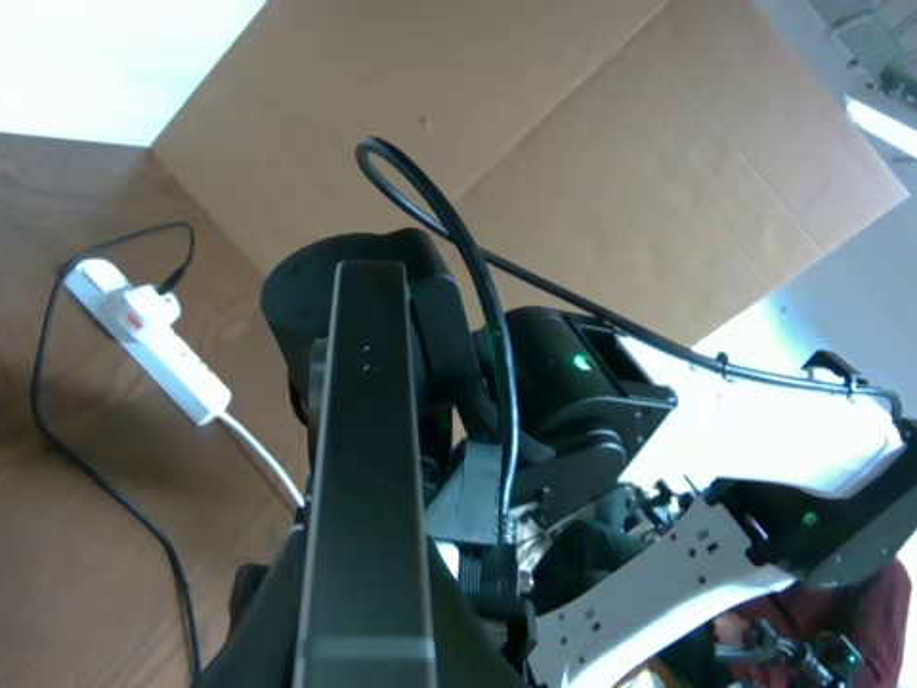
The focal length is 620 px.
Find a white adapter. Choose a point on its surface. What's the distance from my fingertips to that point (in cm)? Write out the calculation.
Where the fingertips would meet: pixel (370, 565), depth ≈ 9.5 cm
White adapter: pixel (136, 314), depth ≈ 61.1 cm
Forward = object depth - fingertip depth = 61.1 - 9.5 = 51.6 cm
Right of the fingertips ≈ -23.6 cm
Down from the fingertips ≈ -6.4 cm
Total distance = √(forward² + right² + down²) = √(51.6² + (-23.6)² + (-6.4)²) = 57.1 cm
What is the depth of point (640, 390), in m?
0.270
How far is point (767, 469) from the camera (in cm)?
32.7
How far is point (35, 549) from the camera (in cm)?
41.7
